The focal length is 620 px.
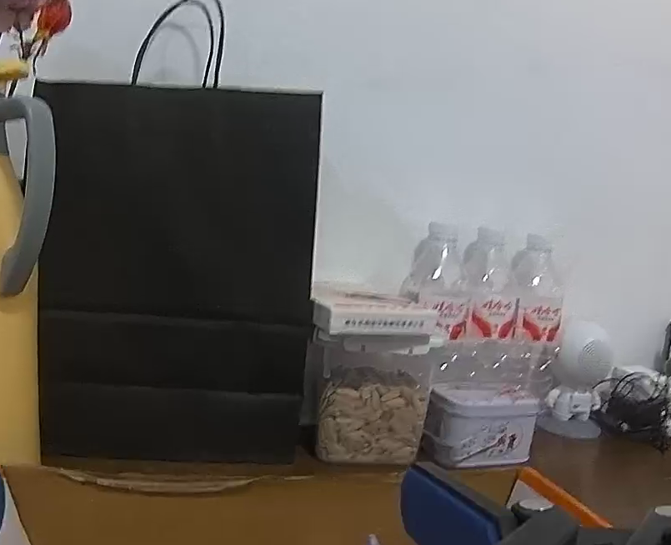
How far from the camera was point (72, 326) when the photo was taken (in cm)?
48.7

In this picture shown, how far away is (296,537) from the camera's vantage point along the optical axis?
0.344 meters

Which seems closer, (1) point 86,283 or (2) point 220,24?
(1) point 86,283

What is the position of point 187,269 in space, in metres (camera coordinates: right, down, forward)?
(-0.123, -0.003, 0.509)

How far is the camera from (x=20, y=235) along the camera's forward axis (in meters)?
0.336

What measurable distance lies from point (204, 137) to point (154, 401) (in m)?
0.228

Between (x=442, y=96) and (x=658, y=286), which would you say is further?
(x=658, y=286)

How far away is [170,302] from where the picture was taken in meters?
0.508

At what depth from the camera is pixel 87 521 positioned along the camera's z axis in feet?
1.014

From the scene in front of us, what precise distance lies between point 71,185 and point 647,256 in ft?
2.324

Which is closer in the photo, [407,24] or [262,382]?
[262,382]

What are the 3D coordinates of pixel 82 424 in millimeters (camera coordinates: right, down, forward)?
(-214, 131, 491)

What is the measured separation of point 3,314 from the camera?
1.159ft

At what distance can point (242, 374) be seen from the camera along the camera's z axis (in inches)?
20.63

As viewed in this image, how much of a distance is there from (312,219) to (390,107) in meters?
0.204

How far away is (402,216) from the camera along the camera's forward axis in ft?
2.204
